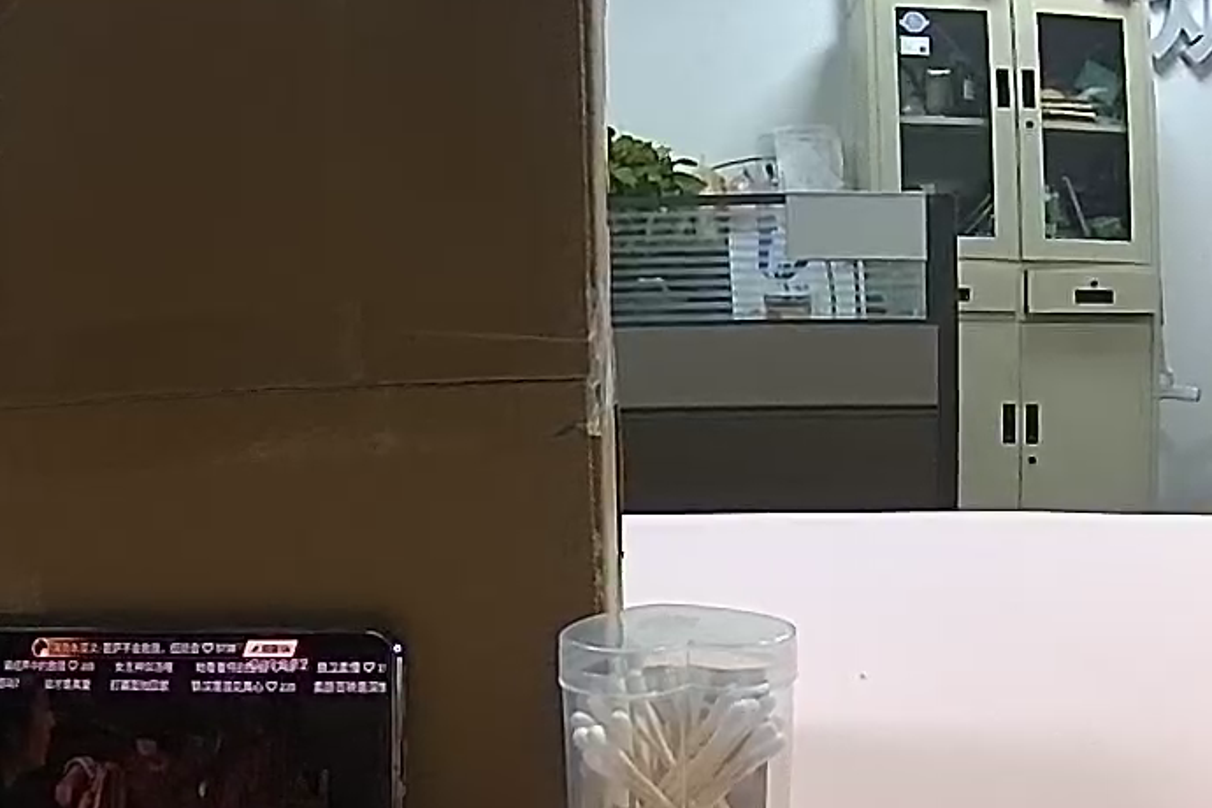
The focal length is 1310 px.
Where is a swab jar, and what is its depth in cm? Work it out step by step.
Position in the image: (678, 768)
Opposite edges: (562, 769), (789, 769)
Apparent size = 789 - 562 = 227 px
Physical size ≈ 6.4 cm
Distance = focal length * physical size / apparent size = 1310 * 6.4 / 227 = 36.9 cm
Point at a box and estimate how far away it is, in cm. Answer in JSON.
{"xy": [86, 413], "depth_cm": 39.5}
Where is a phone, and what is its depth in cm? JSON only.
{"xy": [160, 756], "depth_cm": 38.7}
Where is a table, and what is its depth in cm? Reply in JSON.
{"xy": [1070, 694], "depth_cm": 55.4}
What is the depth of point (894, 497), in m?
2.130
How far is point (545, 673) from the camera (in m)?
0.405
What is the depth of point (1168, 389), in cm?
344.0
